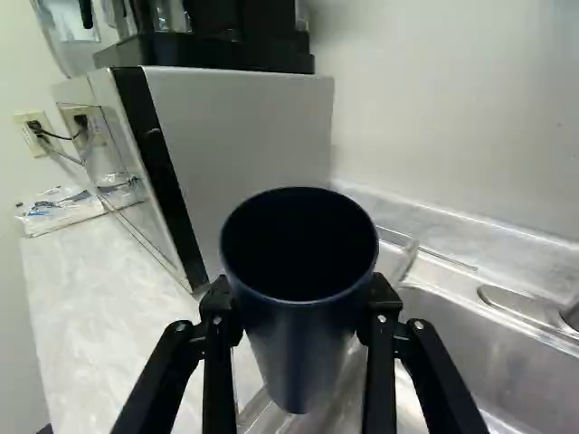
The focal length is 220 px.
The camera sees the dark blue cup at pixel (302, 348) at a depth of 10.8 cm.
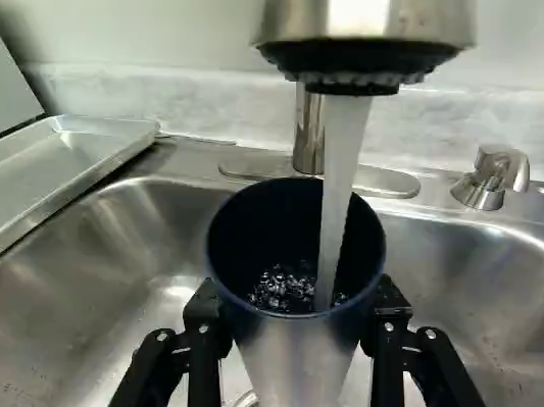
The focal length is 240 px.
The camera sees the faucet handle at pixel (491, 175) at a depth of 23.2 cm.
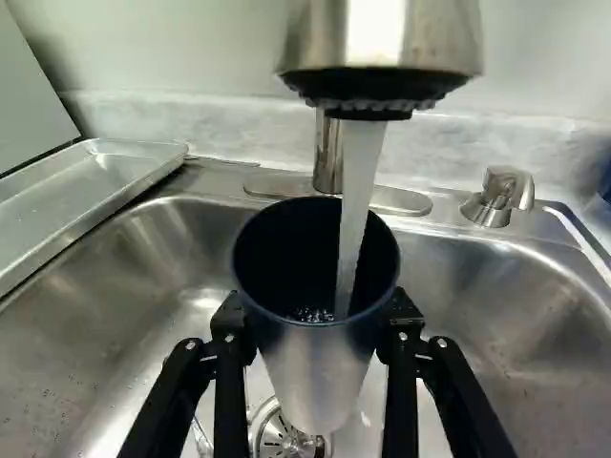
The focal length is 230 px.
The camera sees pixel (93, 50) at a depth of 36.4 cm.
